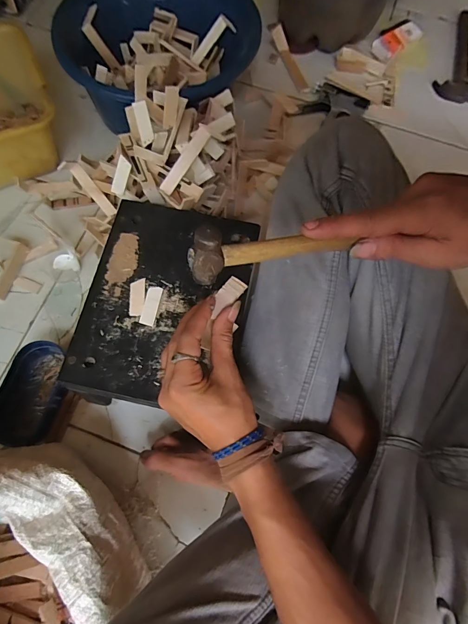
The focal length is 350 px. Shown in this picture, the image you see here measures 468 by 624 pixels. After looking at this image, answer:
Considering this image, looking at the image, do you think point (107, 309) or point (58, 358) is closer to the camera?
point (107, 309)

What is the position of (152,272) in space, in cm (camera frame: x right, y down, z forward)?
(-11.2, -4.6, 46.0)

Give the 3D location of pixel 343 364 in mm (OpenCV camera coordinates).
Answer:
(173, 95, 579)

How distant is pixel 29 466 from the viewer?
0.337 meters

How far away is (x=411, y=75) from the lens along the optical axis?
0.880m

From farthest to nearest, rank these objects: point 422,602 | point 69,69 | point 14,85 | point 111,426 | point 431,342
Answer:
point 14,85, point 69,69, point 111,426, point 431,342, point 422,602

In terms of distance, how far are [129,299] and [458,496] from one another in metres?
0.407

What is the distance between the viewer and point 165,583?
25.2 centimetres

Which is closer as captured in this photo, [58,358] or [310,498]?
[310,498]

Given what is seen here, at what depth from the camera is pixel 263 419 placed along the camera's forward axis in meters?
0.421

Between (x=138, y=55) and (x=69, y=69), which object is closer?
(x=69, y=69)

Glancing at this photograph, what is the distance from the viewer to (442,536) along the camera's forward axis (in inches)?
12.78

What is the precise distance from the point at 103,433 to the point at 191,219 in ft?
1.112

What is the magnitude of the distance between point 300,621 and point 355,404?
28.7 centimetres

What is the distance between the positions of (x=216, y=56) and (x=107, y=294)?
0.591 m

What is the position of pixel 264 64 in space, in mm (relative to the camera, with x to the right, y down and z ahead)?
(56, -533, 873)

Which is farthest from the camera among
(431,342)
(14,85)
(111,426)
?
(14,85)

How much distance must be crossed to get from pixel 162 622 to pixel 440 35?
1.249 metres

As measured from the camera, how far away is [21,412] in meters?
0.467

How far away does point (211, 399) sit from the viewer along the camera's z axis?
28.5cm

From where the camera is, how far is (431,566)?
12.56 inches

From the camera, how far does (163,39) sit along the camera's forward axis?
75.3 cm

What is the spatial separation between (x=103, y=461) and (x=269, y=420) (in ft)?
0.830
